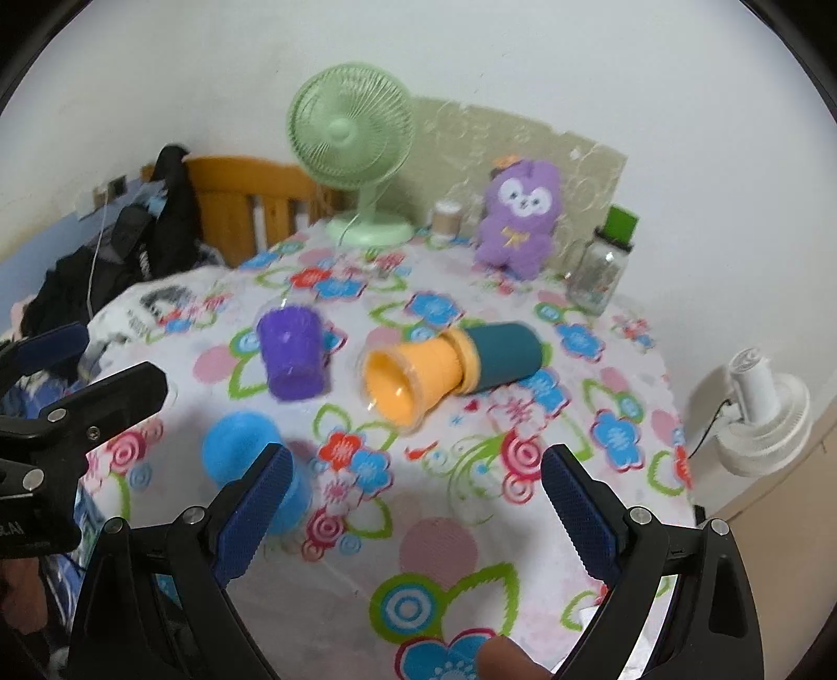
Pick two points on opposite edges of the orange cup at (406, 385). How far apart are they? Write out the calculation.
Actual size: about 9.0 cm
Edge pixels: (366, 393), (463, 376)
Size in pixels = sqrt((463 - 366)^2 + (393 - 376)^2) = 98 px
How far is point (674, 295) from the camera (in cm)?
51.7
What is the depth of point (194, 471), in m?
0.21
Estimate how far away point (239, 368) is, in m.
0.31
